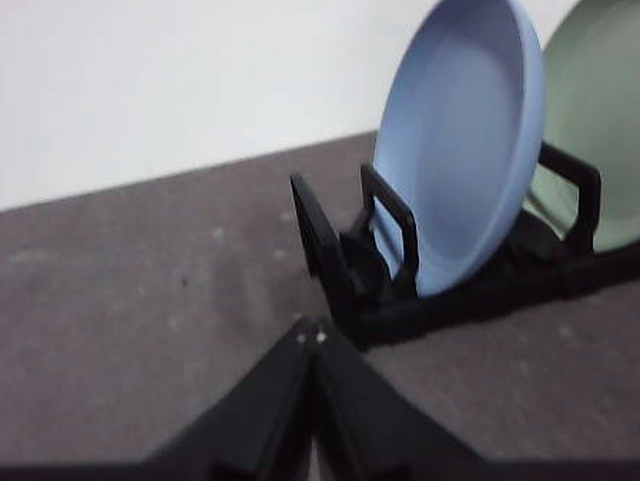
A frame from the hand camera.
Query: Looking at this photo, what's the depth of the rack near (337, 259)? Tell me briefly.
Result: Close to 14.3 in.
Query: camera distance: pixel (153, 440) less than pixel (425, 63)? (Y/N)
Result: Y
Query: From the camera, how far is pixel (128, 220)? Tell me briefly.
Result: About 25.0 in.
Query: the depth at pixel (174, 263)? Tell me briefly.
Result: Around 21.0 in.
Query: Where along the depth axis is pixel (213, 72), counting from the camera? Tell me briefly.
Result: Around 28.0 in.
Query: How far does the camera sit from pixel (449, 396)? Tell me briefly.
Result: I'd say 13.4 in.
